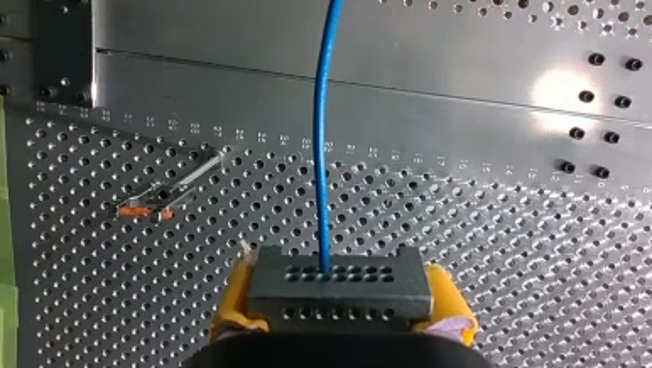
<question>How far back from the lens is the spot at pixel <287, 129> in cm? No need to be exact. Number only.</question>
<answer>45</answer>
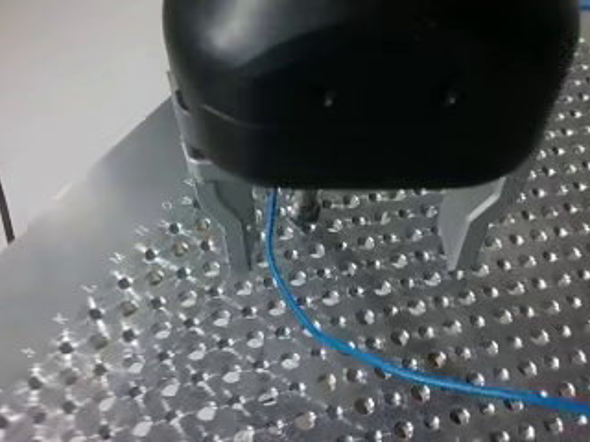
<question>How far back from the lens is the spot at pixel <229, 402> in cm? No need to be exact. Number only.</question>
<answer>26</answer>
